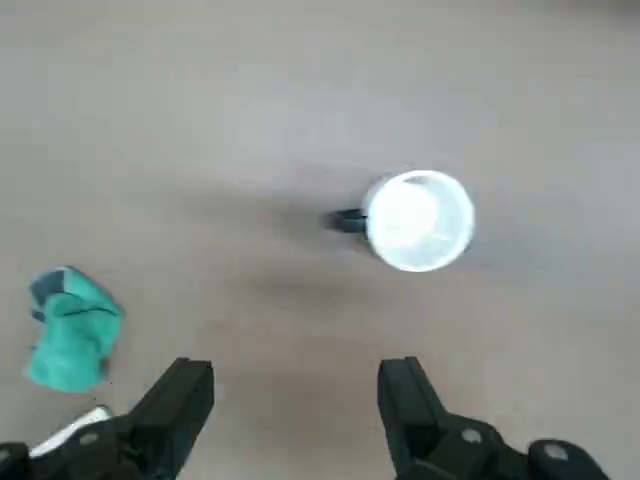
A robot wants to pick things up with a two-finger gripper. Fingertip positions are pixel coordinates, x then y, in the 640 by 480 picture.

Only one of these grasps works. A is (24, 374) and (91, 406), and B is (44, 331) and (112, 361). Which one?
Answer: B

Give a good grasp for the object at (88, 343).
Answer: [[38, 319], [114, 350]]

